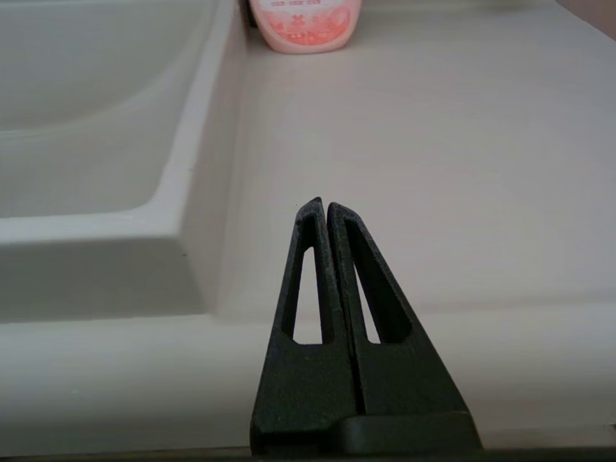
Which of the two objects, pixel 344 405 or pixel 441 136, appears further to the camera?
pixel 441 136

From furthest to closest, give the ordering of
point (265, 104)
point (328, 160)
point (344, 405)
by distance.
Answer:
point (265, 104) > point (328, 160) > point (344, 405)

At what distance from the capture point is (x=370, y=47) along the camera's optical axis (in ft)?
1.34

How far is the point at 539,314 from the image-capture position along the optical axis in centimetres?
19.6

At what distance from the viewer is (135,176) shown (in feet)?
1.13

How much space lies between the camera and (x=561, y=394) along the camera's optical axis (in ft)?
0.62

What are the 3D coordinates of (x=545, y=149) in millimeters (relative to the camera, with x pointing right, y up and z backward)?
(166, 57, -291)

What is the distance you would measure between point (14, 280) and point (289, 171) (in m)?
0.17

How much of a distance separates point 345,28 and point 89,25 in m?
0.25

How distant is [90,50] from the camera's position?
0.40 metres

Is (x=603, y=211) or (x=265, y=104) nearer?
(x=603, y=211)

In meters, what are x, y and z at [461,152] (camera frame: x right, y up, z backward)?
(0.107, 0.055, -0.292)

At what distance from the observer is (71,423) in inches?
7.22

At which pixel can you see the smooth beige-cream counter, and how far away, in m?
[463, 161], 0.286 m

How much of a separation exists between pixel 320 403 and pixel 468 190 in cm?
22.9

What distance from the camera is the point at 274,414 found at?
6.6 cm

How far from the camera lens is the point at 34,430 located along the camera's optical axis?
185 millimetres

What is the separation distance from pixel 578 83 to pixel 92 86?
451 millimetres
